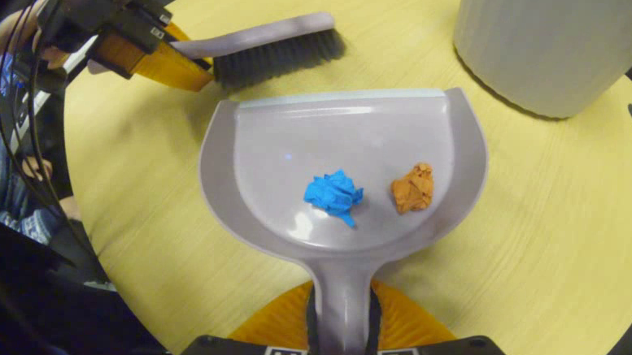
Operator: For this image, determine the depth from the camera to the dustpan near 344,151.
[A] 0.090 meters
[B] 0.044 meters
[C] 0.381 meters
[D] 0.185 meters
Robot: [D] 0.185 meters
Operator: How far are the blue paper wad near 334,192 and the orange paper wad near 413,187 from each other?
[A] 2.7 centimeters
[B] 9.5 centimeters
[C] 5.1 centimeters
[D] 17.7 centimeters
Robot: [C] 5.1 centimeters
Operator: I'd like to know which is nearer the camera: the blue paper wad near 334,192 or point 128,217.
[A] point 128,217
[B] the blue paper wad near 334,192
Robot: [B] the blue paper wad near 334,192
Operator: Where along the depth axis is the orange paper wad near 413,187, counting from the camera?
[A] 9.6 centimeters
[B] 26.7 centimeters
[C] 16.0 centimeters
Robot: [C] 16.0 centimeters
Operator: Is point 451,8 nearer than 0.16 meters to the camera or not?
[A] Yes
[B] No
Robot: [B] No
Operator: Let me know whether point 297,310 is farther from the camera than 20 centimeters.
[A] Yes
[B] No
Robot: [B] No
